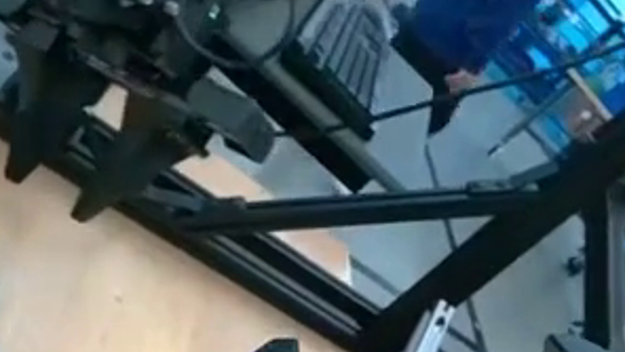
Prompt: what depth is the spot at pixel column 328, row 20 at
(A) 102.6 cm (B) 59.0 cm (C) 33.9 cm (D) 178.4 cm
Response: A

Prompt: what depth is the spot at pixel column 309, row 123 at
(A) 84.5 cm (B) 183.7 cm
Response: A

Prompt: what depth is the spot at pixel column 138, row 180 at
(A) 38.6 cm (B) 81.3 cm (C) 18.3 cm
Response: A

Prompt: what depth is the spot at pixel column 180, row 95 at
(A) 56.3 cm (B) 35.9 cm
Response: B

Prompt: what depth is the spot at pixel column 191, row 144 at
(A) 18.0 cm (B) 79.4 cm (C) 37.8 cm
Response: C

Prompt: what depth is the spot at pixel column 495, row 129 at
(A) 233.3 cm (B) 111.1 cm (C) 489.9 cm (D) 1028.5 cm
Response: C

